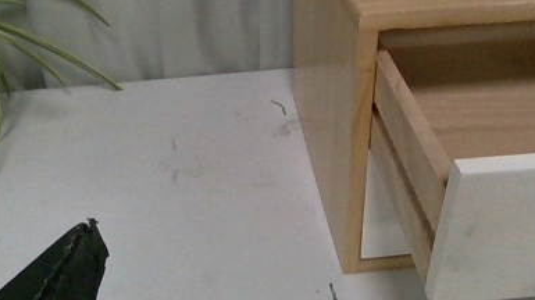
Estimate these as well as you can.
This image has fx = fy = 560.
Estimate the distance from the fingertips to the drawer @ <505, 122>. 295 mm.
